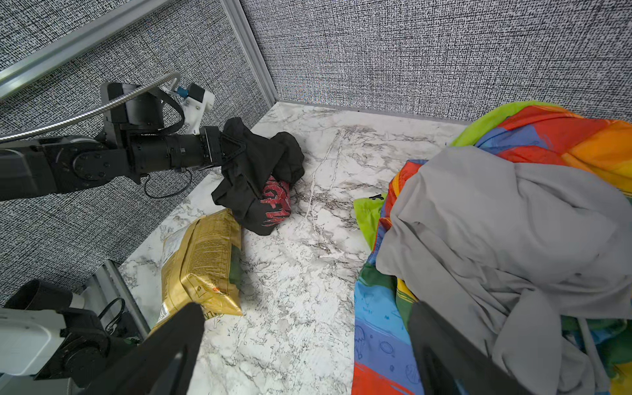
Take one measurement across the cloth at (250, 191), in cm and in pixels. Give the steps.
Physical size ≈ 18.9 cm
Edges: (241, 224), (267, 138)
Apparent size = √((267 − 241)² + (224 − 138)²) = 90 px
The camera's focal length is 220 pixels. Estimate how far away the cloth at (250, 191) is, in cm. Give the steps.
Distance = focal length × physical size / apparent size = 220 × 18.9 / 90 = 46.2 cm
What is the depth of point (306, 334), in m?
0.357
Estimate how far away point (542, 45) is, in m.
0.385
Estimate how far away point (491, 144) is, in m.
0.360
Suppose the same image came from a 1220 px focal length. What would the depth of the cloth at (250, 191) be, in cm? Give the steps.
Distance = focal length × physical size / apparent size = 1220 × 18.9 / 90 = 256.2 cm
